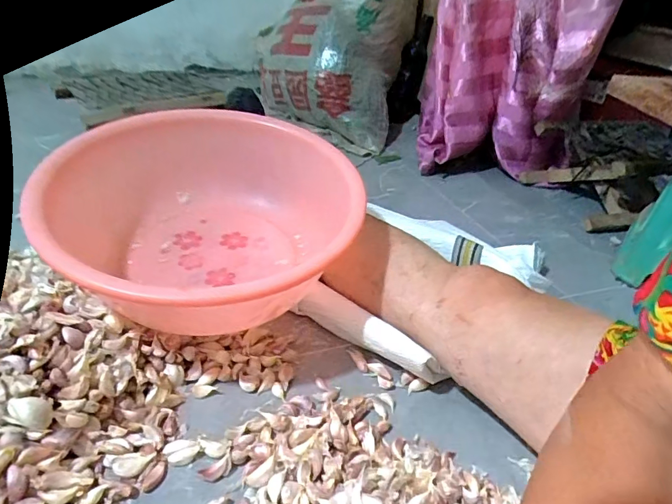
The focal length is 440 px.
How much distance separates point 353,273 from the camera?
0.56m

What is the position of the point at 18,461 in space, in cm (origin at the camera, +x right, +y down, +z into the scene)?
(-26.1, 17.1, 36.4)

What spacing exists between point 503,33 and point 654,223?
1.348 feet

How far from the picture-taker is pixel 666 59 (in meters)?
1.04

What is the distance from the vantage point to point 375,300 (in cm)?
53.4

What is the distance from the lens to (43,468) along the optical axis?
1.214 feet

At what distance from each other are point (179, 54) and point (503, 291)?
1.34m

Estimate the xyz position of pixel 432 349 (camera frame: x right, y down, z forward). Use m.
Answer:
(0.104, 0.104, 0.474)

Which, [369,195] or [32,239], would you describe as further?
[369,195]

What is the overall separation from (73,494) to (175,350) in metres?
0.15

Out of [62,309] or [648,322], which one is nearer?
[648,322]

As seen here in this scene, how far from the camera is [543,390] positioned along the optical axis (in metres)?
0.41

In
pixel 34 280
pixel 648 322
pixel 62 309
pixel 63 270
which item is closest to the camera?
pixel 648 322

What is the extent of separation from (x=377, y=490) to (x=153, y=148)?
1.649 ft

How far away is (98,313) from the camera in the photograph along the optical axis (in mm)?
466

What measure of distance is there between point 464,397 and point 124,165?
20.23 inches

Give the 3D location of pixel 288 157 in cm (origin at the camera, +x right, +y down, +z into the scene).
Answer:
(-6.7, -13.4, 62.5)

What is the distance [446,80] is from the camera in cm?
86.9

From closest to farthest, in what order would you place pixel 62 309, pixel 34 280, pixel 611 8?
pixel 62 309 → pixel 34 280 → pixel 611 8

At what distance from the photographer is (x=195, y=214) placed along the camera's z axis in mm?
646

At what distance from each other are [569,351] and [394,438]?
0.19 metres

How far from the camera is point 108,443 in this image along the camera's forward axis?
1.353 ft

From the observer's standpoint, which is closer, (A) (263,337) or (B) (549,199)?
(A) (263,337)
